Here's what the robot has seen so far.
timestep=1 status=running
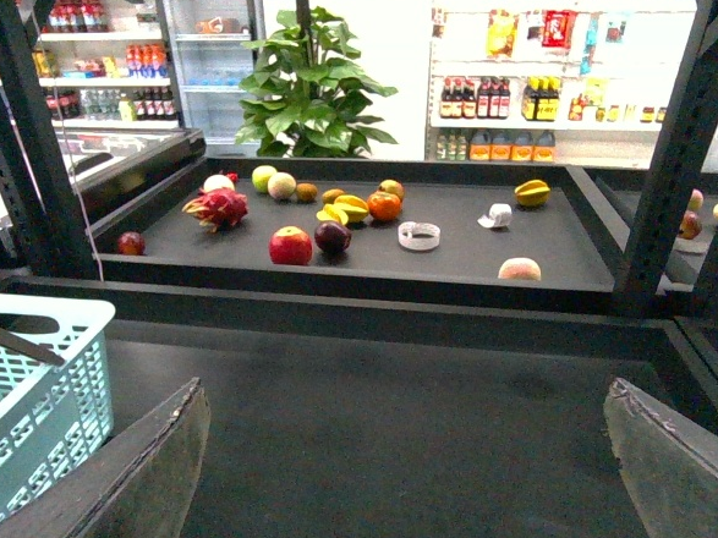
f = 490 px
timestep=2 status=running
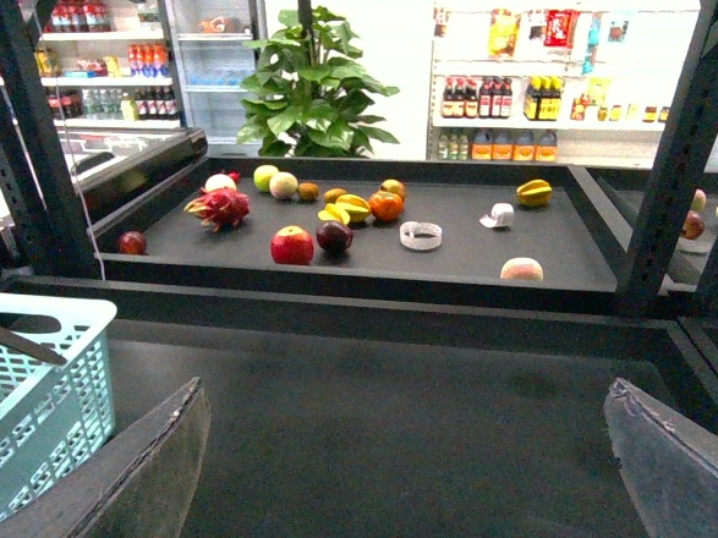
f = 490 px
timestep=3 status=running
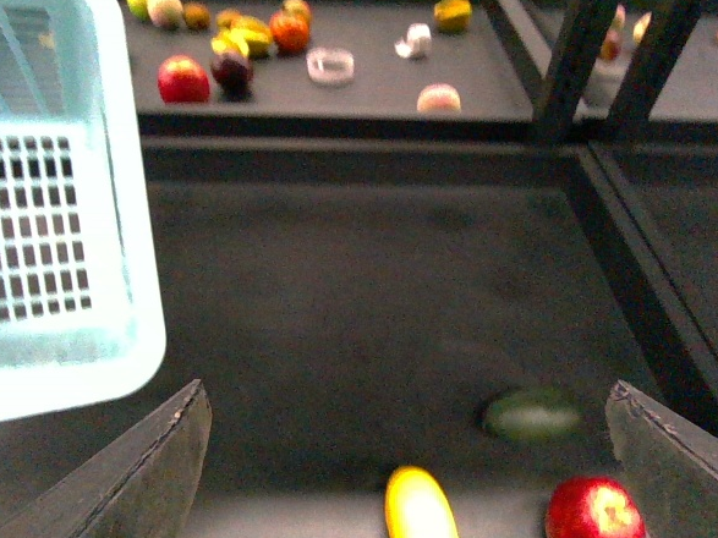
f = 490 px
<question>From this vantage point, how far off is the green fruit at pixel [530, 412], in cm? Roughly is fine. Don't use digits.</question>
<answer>Forty-seven centimetres</answer>
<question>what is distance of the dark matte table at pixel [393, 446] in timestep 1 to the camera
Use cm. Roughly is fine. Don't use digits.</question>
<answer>Sixty-three centimetres</answer>
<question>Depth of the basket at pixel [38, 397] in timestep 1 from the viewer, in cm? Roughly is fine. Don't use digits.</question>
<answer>Forty-eight centimetres</answer>
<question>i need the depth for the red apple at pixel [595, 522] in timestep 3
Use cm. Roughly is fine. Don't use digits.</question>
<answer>Thirty-nine centimetres</answer>
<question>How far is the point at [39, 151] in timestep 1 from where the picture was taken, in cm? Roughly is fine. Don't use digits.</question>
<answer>Eighty-one centimetres</answer>
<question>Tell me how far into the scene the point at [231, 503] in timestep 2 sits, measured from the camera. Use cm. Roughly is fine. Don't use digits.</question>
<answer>Fifty-six centimetres</answer>
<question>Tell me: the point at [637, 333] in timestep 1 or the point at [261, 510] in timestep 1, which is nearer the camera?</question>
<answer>The point at [261, 510] in timestep 1</answer>
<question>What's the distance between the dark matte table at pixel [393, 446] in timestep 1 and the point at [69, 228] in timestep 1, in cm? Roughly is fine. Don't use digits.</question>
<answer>Seventy centimetres</answer>
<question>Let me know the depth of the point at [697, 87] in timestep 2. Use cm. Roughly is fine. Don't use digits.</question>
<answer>Sixty-one centimetres</answer>
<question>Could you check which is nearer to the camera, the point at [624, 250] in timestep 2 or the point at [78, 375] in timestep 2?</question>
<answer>The point at [78, 375] in timestep 2</answer>
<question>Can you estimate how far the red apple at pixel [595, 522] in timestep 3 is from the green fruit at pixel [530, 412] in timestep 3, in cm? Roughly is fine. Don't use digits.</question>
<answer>Eleven centimetres</answer>
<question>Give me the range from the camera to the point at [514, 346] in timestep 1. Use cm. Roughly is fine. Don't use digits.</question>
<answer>Seventy-nine centimetres</answer>
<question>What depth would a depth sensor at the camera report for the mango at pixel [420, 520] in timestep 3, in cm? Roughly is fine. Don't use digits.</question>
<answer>Thirty-nine centimetres</answer>
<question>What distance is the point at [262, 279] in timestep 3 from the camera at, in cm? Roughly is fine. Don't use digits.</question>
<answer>Sixty-five centimetres</answer>
